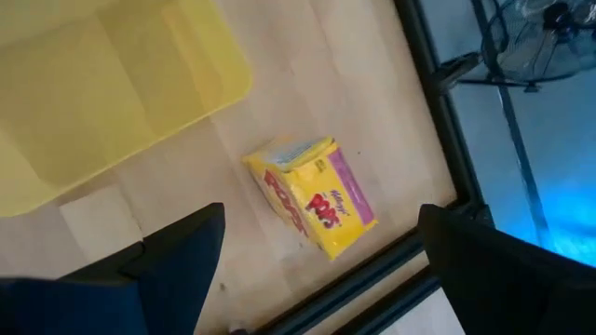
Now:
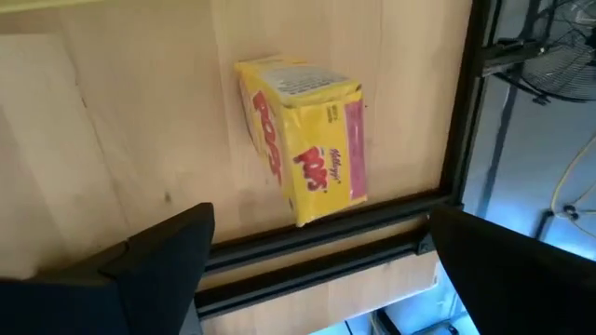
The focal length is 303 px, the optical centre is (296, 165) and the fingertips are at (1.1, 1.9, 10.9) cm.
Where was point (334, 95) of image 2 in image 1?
[317, 152]
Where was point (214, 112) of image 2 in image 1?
[238, 200]
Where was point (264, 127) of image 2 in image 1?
[279, 196]
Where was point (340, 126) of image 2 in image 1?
[330, 171]
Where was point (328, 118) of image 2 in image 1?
[319, 169]
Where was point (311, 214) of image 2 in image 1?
[338, 249]
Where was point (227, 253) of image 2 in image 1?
[288, 323]
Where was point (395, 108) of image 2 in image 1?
[383, 145]
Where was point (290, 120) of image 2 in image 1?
[292, 181]
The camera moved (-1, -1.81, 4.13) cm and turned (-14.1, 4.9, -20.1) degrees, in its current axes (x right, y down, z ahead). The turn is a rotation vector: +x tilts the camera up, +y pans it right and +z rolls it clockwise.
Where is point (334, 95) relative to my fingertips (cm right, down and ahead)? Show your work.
In image 1: (317, 152)
Lens distortion: small
Corrected for the turn = (317, 152) rotated by (14.1, -4.9, 20.1) degrees = (308, 81)
Disparity in x = 308 - 334 = -26 px
Pixels from centre = 308 - 296 = 12 px
Depth = (focal length · move right - pixels from centre · move ahead) / disparity = (303 · (-1) - 12 · 4.13) / (-26) = (-303 - 49.56) / (-26) = -352.56 / (-26) = 13.6 cm
Right of the camera = (x - centre x) · depth / focal length = (334 - 296) · 13.6 / 303 = 1.7 cm
Down from the camera = (y - centre y) · depth / focal length = (95 - 165) · 13.6 / 303 = -3.1 cm
Offset = (right, down, depth) - fingertips = (1.7, -3.1, 13.6) - (1.1, 1.9, 10.9) = (0.6, -5.0, 2.7) cm
Would the fingertips close on that exact spot? no
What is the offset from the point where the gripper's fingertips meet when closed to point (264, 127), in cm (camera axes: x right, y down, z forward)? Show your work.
In image 1: (279, 196)
Lens distortion: small
Corrected for the turn = (279, 196) rotated by (14.1, -4.9, 20.1) degrees = (256, 110)
Disparity in y = 110 - 127 = -17 px
Pixels from centre = 110 - 165 = -55 px
Depth = (focal length · move down - pixels from centre · move ahead) / disparity = (303 · (-1.81) - (-55) · 4.13) / (-17) = (-548.43 - (-227.15)) / (-17) = -321.28 / (-17) = 18.9 cm
Right of the camera = (x - centre x) · depth / focal length = (264 - 296) · 18.9 / 303 = -2.0 cm
Down from the camera = (y - centre y) · depth / focal length = (127 - 165) · 18.9 / 303 = -2.4 cm
Offset = (right, down, depth) - fingertips = (-2.0, -2.4, 18.9) - (1.1, 1.9, 10.9) = (-3.1, -4.3, 8.0) cm
Would the fingertips close on that exact spot? no
